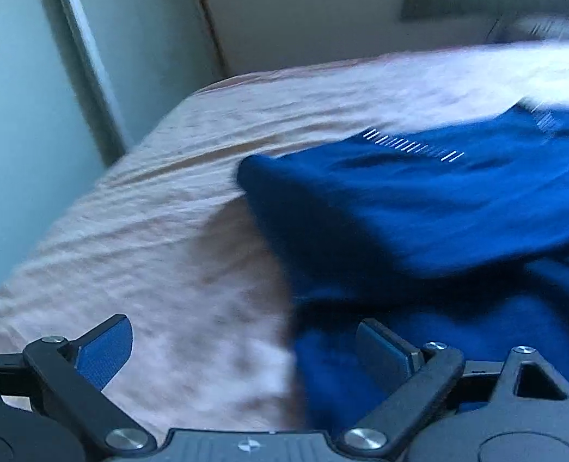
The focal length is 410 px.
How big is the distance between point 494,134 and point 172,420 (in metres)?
0.341

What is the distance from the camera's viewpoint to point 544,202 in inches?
9.09

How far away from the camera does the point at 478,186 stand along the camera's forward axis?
25.8 cm

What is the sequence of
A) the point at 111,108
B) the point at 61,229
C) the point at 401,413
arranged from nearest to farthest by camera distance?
the point at 401,413
the point at 61,229
the point at 111,108

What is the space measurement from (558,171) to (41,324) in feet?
1.270

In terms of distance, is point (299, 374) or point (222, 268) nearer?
point (299, 374)

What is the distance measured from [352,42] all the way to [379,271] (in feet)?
4.707

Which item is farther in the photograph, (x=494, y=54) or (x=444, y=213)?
(x=494, y=54)

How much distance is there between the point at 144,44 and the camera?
1.014m

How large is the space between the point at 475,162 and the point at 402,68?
1.189 feet

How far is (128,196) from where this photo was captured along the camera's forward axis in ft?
1.239

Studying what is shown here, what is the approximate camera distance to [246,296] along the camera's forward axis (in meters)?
0.225

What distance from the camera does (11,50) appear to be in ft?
1.959

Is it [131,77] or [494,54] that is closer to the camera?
[494,54]

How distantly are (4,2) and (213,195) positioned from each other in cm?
67.9

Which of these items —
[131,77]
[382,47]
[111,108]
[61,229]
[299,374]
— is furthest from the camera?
[382,47]

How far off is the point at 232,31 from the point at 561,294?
157.8 centimetres

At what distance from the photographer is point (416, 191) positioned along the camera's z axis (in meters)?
0.237

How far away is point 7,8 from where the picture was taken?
57.1 centimetres

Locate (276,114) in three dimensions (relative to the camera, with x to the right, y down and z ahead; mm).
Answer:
(-8, -151, 509)

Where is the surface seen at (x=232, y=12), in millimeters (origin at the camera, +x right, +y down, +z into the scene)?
(-190, -856, 1418)

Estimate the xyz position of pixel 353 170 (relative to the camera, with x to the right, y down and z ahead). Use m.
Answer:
(0.056, -0.048, 0.321)

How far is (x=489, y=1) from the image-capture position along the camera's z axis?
3.881 feet
